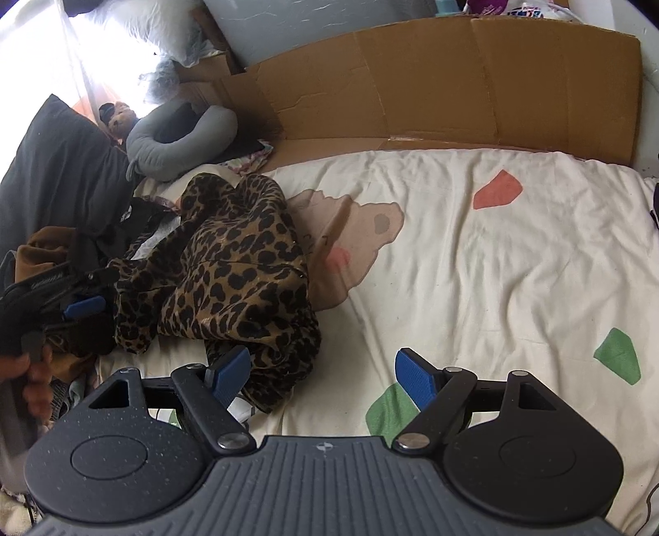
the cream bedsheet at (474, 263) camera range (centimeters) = 27
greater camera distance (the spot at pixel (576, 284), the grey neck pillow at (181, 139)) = grey neck pillow at (181, 139)
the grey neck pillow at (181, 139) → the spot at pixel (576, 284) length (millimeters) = 737
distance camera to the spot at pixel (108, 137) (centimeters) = 58
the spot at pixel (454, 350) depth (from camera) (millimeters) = 224
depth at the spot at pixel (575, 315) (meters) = 0.19
